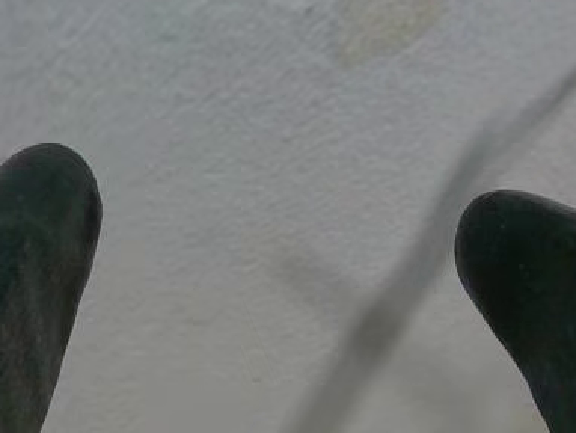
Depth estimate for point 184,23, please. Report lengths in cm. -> 13.7 cm
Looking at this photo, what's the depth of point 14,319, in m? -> 0.066 m
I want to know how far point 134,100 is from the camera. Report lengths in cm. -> 14.5 cm
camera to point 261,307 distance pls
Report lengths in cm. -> 22.6 cm
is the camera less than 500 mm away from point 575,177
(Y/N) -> Y
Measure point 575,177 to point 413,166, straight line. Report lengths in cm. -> 9.6 cm
